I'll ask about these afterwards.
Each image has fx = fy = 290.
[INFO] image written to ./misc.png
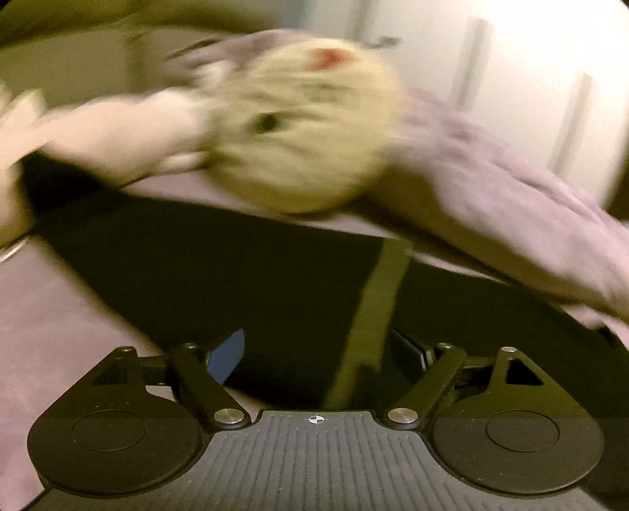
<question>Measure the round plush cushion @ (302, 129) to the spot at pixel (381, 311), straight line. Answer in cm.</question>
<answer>It's about 22.4 centimetres.</answer>
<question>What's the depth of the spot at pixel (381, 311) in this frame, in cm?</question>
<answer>The camera is 21.1 centimetres from the spot at pixel (381, 311).</answer>
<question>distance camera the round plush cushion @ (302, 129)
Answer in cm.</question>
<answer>The camera is 31.4 centimetres from the round plush cushion @ (302, 129).</answer>
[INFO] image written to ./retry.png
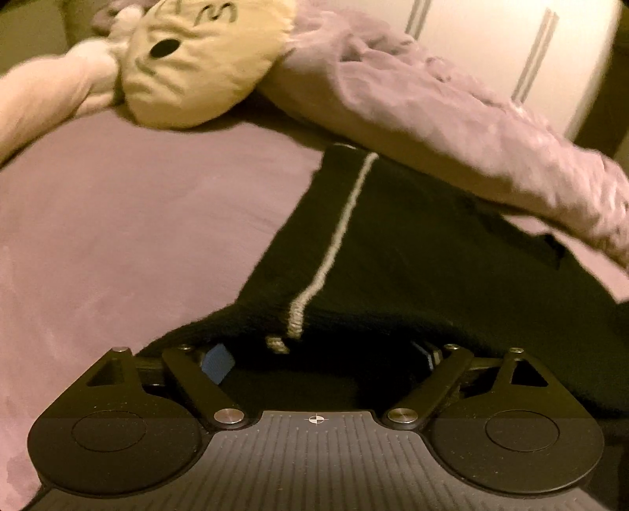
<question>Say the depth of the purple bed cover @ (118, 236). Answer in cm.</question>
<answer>Depth: 18.6 centimetres.</answer>
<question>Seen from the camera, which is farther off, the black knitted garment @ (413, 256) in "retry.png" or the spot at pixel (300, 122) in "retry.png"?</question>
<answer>I think the spot at pixel (300, 122) in "retry.png".</answer>
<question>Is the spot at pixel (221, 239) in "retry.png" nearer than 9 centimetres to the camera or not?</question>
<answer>No.</answer>
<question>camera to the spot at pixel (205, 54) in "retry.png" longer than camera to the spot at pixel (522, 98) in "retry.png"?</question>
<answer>No.</answer>
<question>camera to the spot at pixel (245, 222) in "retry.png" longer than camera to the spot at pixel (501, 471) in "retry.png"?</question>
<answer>Yes.</answer>
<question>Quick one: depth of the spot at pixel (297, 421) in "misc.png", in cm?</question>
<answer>Close to 6.0 centimetres.</answer>
